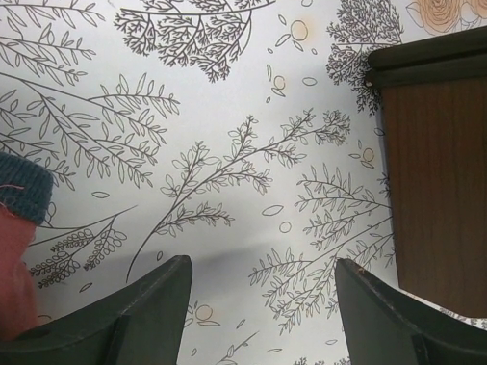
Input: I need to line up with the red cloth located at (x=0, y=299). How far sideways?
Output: 7.7cm left
